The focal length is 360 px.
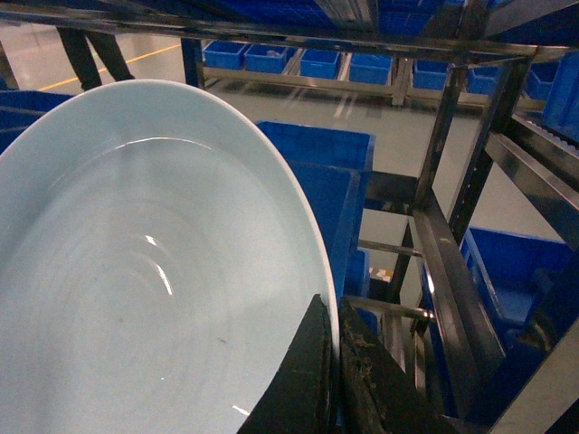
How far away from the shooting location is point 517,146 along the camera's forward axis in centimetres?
73.5

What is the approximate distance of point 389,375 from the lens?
0.070 meters

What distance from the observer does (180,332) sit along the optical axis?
0.125 metres

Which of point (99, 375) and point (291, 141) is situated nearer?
point (99, 375)

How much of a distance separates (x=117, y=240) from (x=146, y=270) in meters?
0.020

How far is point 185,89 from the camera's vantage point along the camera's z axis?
11.3 centimetres

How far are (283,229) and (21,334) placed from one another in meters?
0.116

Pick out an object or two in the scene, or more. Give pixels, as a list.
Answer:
- blue tray (317, 201)

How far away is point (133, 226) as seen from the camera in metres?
0.142

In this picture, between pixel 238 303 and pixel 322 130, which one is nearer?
pixel 238 303

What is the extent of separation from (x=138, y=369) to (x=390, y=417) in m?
0.098

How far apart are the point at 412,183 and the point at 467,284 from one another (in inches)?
19.35

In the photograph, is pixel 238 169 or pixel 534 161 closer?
pixel 238 169

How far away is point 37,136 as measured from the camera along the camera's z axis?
139 mm

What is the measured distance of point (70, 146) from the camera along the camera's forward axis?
14.3cm

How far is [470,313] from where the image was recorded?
0.527 m

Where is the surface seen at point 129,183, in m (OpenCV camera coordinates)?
(-0.065, -0.016, 0.143)

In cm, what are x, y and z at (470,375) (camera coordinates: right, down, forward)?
(21.9, 18.8, 44.6)
